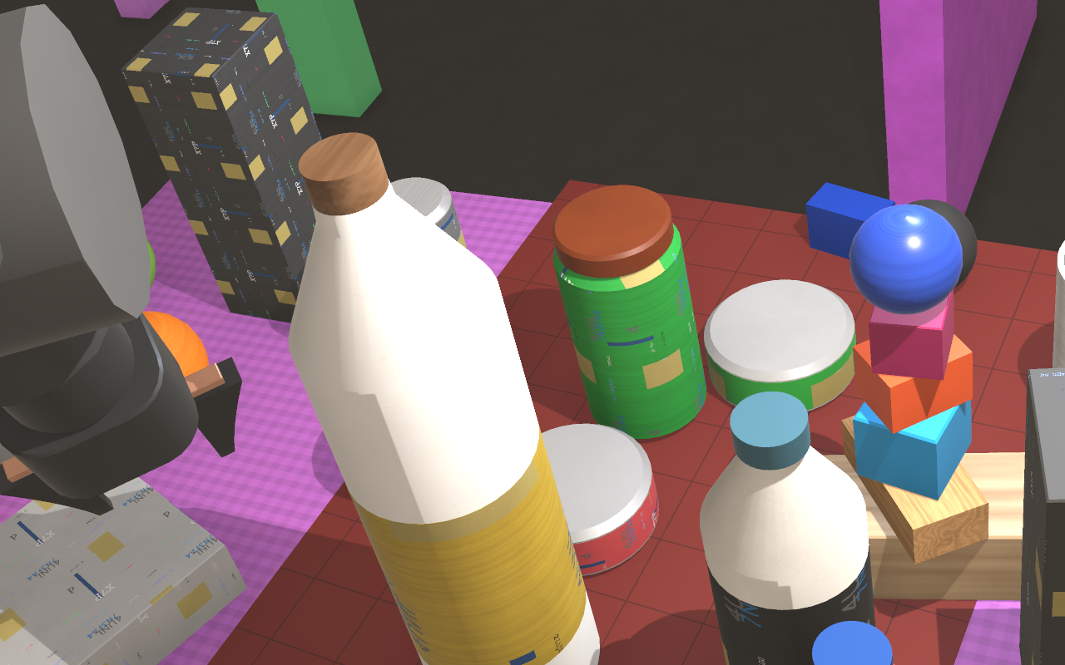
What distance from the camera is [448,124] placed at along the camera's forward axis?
2.632m

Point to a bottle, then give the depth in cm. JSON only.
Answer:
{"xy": [433, 424], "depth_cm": 56.8}

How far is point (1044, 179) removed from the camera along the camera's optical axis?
7.159ft

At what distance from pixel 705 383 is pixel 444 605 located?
0.255m

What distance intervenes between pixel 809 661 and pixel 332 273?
25.7 cm

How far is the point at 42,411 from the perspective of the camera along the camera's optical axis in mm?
534

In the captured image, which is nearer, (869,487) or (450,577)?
(450,577)

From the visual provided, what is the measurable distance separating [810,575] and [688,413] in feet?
0.827

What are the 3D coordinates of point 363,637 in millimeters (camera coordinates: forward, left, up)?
(765, 89, -160)

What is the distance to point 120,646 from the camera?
2.481 feet

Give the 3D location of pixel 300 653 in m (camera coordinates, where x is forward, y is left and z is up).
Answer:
(0.766, 0.122, -0.169)

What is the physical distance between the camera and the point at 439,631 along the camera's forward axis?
0.658m

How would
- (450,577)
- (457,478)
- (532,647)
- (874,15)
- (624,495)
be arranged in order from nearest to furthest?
(457,478), (450,577), (532,647), (624,495), (874,15)

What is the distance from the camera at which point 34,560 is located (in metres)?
0.803

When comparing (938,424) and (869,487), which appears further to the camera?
(869,487)

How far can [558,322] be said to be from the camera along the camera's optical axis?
0.920m

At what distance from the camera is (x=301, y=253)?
0.942m

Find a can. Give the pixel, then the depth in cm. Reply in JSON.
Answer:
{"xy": [781, 342], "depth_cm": 81.5}

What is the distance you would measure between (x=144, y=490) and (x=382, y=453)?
0.982ft
